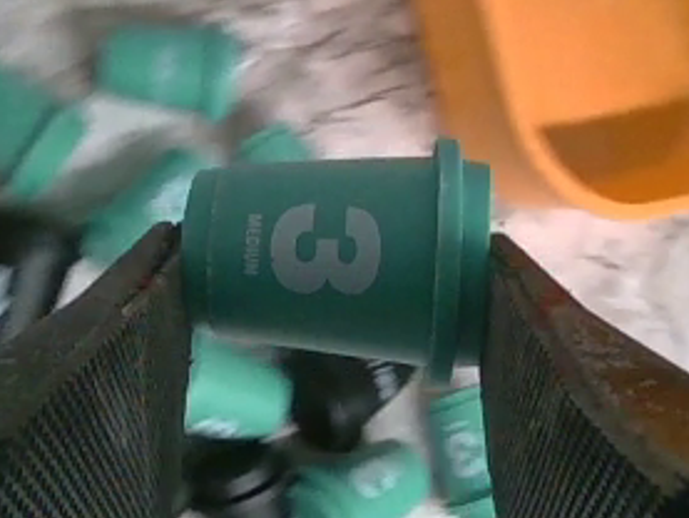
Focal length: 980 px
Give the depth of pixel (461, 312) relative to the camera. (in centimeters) Around 13.1cm
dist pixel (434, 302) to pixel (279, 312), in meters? Around 0.022m
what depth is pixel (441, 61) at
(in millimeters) Around 359mm
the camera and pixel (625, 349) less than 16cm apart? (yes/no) Yes
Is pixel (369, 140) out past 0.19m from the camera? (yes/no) Yes
